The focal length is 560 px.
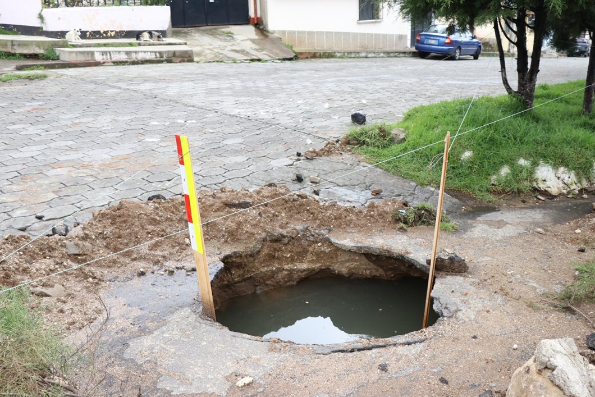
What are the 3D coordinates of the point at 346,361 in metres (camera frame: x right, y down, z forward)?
(0.31, 1.04, 3.56)

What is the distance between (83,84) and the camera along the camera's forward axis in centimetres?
1227

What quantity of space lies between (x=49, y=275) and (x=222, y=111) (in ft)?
19.4

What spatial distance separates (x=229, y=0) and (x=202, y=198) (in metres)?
18.0

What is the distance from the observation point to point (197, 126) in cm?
872

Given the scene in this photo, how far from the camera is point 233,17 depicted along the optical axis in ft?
72.7

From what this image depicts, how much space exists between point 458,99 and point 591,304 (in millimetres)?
5832

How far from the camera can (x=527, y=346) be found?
3690 millimetres

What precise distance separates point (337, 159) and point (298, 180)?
1072 millimetres

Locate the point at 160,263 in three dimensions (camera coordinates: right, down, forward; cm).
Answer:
(-119, 56, 486)

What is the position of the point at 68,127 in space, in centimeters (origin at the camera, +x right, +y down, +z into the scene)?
(-349, -108, 861)

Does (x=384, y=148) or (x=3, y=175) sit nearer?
(x=3, y=175)

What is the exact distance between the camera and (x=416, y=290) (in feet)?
17.2

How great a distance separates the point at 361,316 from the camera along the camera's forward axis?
5137mm

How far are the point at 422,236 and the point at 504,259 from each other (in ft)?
2.64

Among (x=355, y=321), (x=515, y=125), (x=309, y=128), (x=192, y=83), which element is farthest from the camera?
(x=192, y=83)

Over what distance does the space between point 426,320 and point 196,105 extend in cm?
695

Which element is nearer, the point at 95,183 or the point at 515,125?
the point at 95,183

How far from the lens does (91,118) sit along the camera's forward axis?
9.17m

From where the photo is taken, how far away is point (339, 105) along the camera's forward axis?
407 inches

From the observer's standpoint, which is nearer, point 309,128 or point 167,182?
point 167,182

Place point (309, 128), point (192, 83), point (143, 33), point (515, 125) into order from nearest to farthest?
point (515, 125), point (309, 128), point (192, 83), point (143, 33)

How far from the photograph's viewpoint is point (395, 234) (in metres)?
5.51
